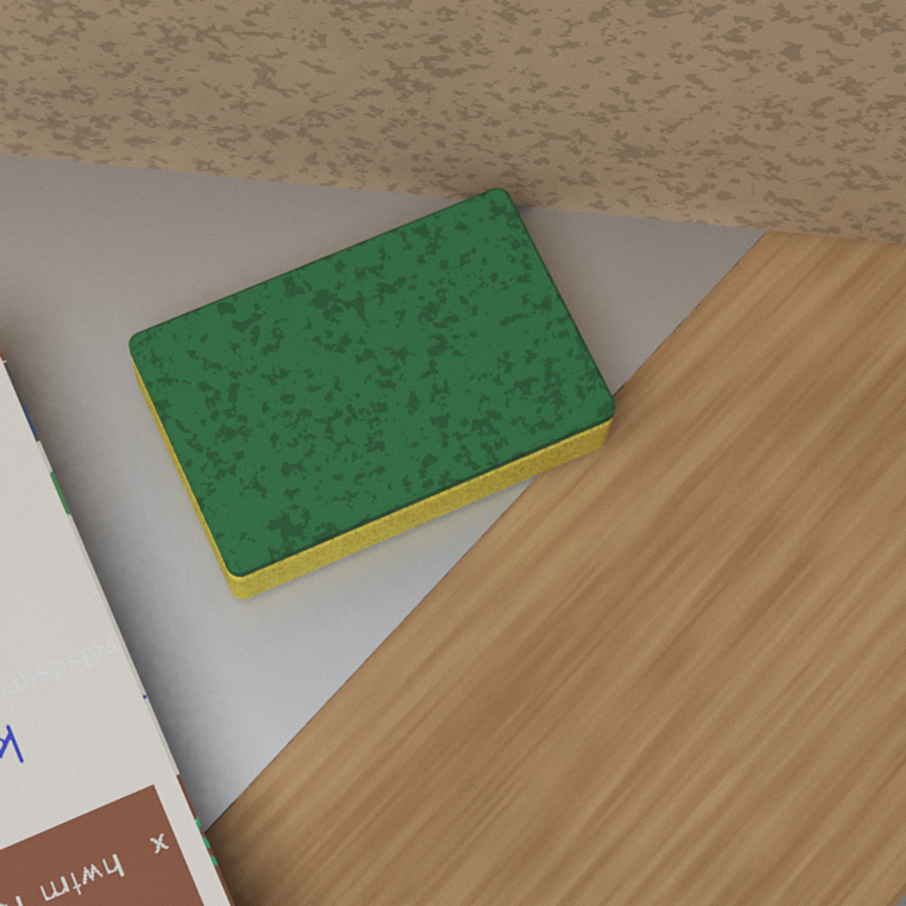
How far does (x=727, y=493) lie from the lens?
653mm

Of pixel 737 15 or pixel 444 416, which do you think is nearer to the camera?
pixel 737 15

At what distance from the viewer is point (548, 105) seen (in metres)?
0.619

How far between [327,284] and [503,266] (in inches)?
1.80

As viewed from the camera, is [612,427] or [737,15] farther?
[612,427]

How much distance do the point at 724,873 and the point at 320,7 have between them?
0.235 metres

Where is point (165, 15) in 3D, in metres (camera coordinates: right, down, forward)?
(-0.069, -0.105, 0.594)

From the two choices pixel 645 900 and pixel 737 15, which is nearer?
pixel 737 15

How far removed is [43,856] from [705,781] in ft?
0.548

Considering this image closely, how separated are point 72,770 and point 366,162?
182 millimetres

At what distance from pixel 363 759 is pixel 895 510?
155 mm

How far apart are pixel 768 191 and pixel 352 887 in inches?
8.31

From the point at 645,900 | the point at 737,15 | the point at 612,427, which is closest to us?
the point at 737,15

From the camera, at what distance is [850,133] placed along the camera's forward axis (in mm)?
619

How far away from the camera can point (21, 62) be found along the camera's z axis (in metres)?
0.623

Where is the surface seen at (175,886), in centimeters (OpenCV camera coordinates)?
(-6.5, 10.1, 57.8)

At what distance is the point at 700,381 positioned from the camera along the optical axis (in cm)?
66.3

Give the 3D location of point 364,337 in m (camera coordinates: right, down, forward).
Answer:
(-0.023, -0.030, 0.632)

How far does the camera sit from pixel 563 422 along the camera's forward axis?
2.054 feet

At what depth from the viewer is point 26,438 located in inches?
24.14

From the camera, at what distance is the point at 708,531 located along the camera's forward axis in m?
0.649

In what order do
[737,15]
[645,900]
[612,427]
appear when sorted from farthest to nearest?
[612,427] > [645,900] > [737,15]

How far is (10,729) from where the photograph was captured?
0.589 metres
